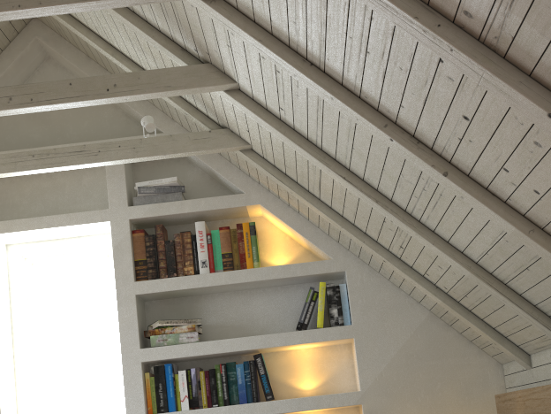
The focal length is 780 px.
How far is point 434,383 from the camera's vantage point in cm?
362

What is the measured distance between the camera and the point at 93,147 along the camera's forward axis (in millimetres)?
3450

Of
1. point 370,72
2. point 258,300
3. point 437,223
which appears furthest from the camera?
point 258,300

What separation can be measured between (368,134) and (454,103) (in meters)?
0.54

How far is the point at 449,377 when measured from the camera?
3.62 m

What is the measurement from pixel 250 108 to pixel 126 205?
4.23ft

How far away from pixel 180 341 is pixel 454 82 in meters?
2.34

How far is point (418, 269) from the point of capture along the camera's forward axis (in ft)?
10.6

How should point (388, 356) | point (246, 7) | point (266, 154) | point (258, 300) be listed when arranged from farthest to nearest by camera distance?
point (258, 300) > point (388, 356) > point (266, 154) > point (246, 7)

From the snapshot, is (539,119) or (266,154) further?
(266,154)

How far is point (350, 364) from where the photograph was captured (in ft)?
12.7

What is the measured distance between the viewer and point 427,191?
2.44 metres

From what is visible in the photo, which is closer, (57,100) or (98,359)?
(57,100)

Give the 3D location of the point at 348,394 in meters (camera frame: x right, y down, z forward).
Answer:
(0.35, 0.89, 3.62)

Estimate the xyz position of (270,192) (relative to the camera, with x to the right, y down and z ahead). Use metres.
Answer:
(-0.02, -0.07, 3.92)

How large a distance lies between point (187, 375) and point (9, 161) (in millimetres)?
1261

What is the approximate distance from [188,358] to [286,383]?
0.51 meters

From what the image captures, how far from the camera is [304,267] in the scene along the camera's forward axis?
3804mm

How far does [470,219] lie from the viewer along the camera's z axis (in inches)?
94.1

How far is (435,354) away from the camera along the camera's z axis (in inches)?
144

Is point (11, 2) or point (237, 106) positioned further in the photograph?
point (237, 106)

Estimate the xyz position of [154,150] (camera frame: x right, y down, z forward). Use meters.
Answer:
(-0.52, -0.23, 3.43)

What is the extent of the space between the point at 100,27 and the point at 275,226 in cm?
127
